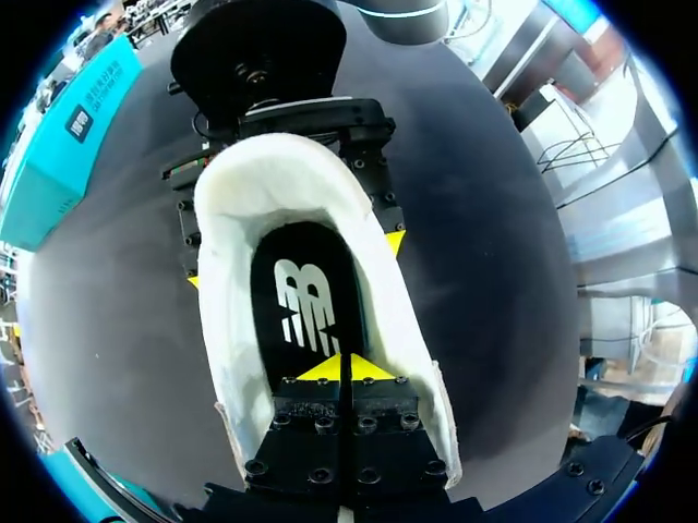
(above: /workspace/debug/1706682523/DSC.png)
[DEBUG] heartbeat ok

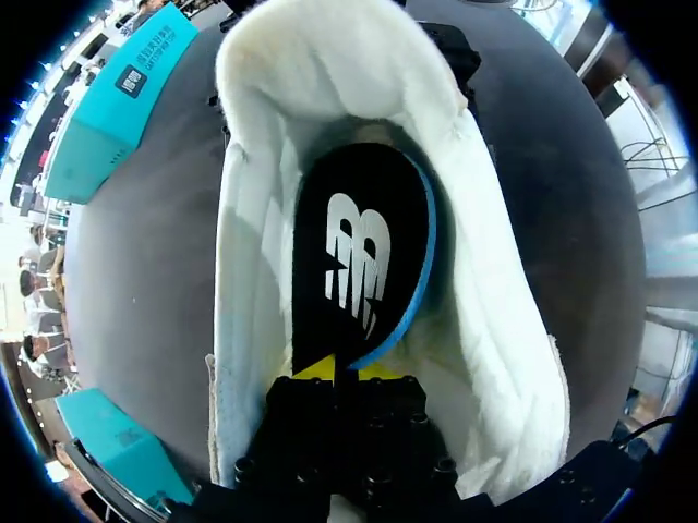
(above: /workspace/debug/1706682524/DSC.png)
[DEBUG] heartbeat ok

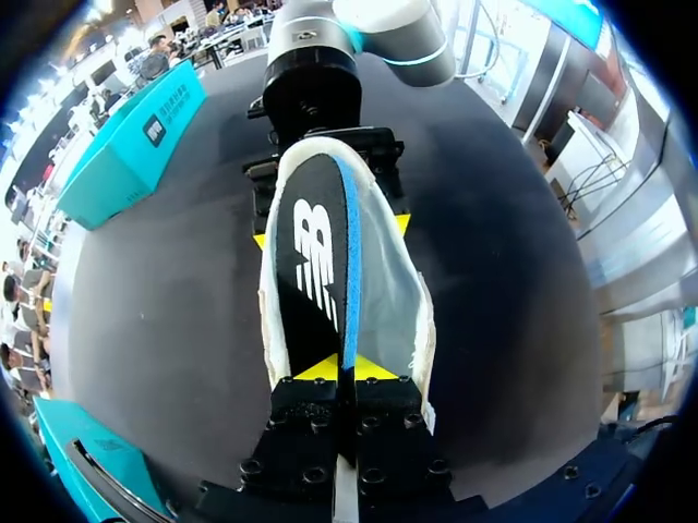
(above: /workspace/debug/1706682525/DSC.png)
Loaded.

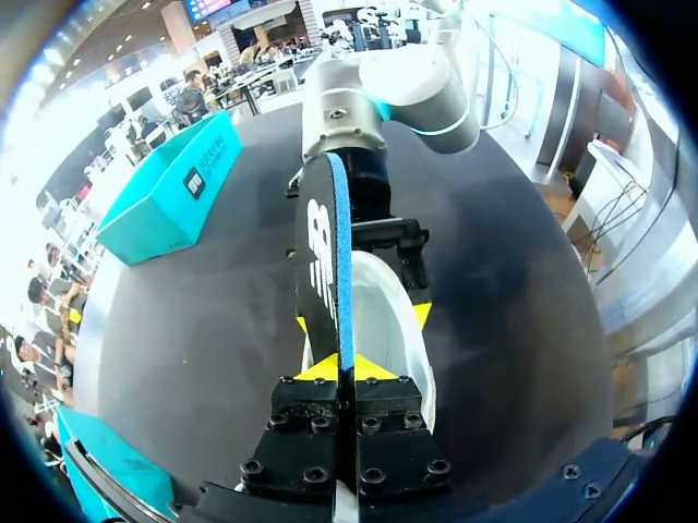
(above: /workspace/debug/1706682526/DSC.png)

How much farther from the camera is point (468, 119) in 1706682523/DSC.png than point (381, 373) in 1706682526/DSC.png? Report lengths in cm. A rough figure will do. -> 12
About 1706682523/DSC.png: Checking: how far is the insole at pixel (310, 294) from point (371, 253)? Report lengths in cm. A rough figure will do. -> 6
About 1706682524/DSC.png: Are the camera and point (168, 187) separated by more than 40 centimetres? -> nope
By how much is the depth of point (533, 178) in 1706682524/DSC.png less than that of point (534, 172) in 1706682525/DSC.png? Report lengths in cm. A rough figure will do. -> 13
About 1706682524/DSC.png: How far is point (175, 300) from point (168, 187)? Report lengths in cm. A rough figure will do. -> 11
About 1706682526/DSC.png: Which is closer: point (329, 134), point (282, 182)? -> point (329, 134)
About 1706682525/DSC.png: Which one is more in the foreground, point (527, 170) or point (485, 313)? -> point (485, 313)
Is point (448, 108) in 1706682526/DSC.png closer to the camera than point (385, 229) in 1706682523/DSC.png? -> nope
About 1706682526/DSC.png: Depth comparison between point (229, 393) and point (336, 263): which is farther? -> point (229, 393)
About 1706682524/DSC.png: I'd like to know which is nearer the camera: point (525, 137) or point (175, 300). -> point (525, 137)
